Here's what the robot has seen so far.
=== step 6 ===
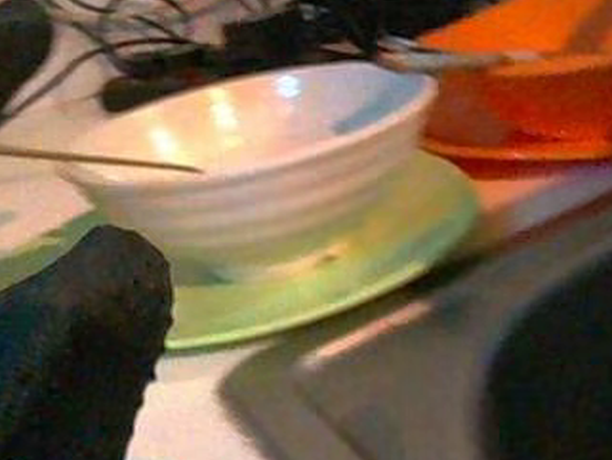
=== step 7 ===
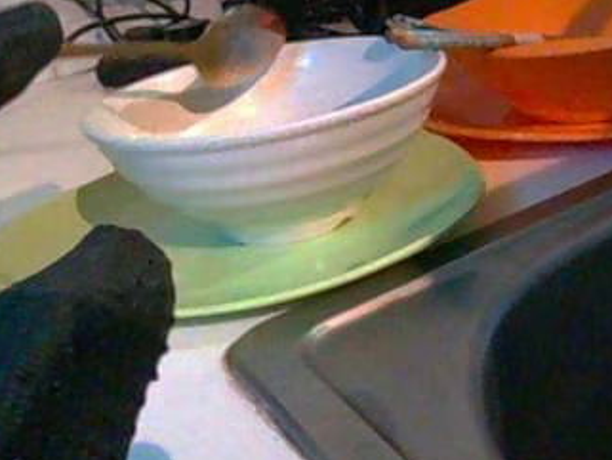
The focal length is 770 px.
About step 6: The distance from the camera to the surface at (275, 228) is 0.289 metres.
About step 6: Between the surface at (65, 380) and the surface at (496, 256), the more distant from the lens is the surface at (496, 256).
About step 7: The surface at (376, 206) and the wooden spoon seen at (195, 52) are 0.131 metres apart.
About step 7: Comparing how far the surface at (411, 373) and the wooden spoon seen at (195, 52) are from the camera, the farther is the wooden spoon seen at (195, 52).
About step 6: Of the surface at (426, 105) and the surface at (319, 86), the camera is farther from the surface at (319, 86).
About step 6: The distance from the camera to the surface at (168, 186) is 0.276 metres.
